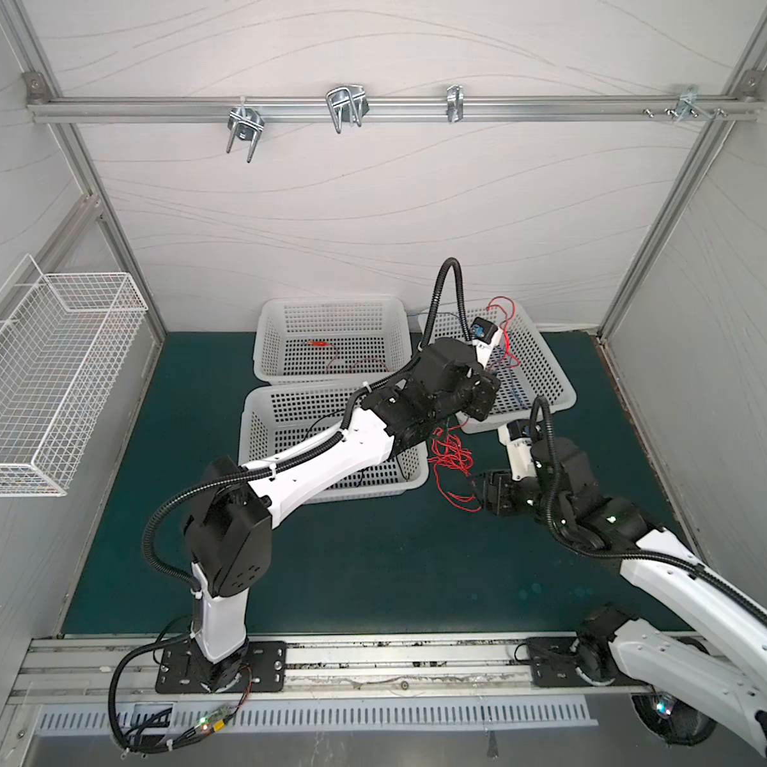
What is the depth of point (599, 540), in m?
0.564
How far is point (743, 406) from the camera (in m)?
0.823
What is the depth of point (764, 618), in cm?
45.7
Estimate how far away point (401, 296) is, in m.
1.192
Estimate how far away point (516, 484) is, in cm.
71.0
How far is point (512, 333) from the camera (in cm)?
118.1
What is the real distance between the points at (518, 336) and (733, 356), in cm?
42.9
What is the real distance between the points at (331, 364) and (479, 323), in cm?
55.5
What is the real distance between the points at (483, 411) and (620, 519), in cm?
22.6
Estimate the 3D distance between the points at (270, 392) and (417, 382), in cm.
46.6
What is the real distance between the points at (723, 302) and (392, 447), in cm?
74.2
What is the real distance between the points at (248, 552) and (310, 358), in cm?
76.4
